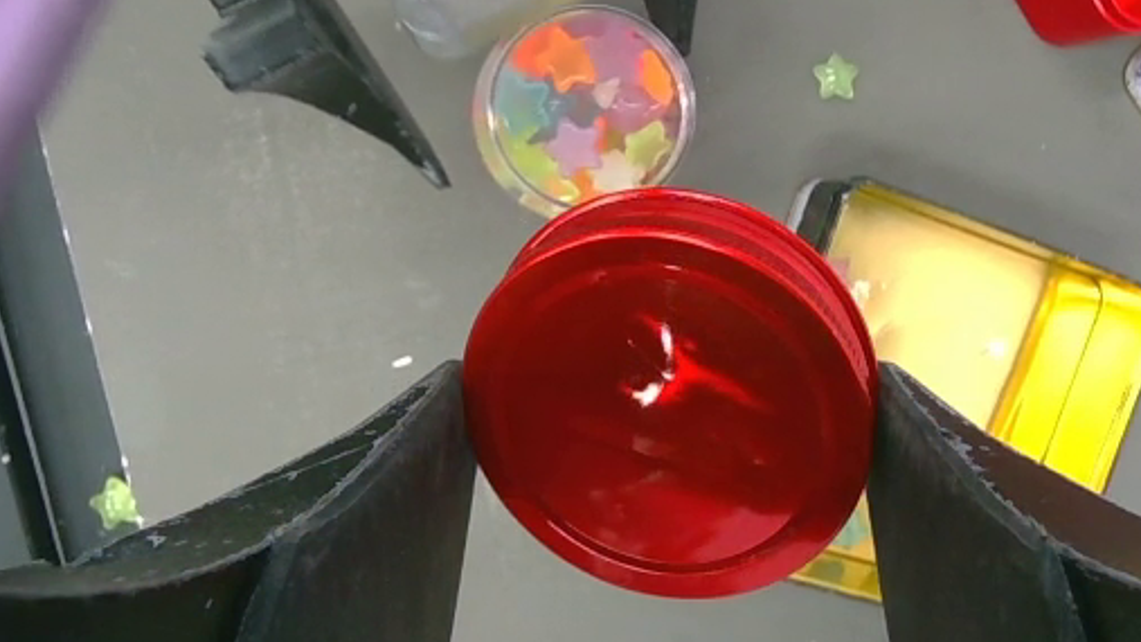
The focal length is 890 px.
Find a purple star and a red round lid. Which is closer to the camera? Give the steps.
Purple star: pixel (575, 145), depth ≈ 30.8 cm
Red round lid: pixel (669, 370), depth ≈ 12.9 cm
Comparison: 12.9 < 30.8
Answer: red round lid
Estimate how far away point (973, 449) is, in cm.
10.4
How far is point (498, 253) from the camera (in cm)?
38.5
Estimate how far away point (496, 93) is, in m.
0.299
